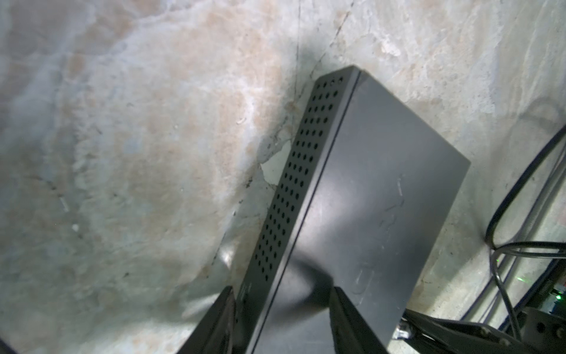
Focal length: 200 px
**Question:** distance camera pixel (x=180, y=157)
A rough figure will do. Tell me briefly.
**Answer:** Approximately 8 centimeters.

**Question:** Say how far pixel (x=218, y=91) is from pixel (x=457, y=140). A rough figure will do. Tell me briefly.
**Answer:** They're about 17 centimeters apart.

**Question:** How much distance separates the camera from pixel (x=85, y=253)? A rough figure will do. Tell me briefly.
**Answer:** Close to 7 centimeters.

